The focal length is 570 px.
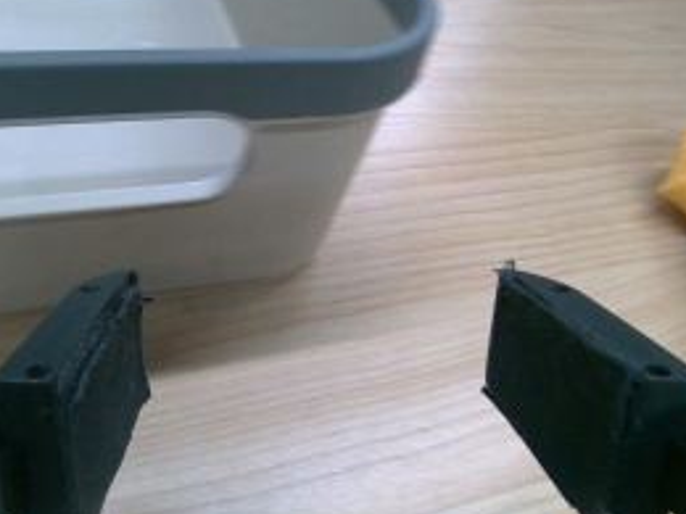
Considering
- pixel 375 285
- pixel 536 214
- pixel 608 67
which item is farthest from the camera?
pixel 608 67

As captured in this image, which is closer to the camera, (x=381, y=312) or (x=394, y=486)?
(x=394, y=486)

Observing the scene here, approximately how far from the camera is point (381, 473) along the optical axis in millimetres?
160

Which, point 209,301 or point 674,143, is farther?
point 674,143

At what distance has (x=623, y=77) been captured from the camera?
14.21 inches

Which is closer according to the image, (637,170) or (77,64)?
(77,64)

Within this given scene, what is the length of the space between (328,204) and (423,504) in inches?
3.50

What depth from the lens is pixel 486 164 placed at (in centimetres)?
27.0

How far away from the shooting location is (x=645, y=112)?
339 millimetres

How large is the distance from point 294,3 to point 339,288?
0.110 metres

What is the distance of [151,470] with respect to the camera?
0.142m

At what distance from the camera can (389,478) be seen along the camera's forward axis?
0.160 metres

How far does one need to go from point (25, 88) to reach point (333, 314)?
0.392 feet

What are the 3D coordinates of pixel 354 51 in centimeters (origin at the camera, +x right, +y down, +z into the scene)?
(0.2, -4.4, 12.5)

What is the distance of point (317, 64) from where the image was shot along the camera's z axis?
4.74 inches

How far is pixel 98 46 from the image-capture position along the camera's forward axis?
0.843 feet

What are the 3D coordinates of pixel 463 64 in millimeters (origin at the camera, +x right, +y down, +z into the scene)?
(63, -104, 326)

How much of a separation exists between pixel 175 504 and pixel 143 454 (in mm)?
16

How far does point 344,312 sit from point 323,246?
0.096ft

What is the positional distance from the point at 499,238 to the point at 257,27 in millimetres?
138

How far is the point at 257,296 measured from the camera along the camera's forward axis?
0.188 metres

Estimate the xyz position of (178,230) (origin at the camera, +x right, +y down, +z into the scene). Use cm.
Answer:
(-4.6, -0.7, 15.7)

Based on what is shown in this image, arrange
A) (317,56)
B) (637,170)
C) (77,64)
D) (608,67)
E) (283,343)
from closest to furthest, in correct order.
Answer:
(77,64) < (317,56) < (283,343) < (637,170) < (608,67)
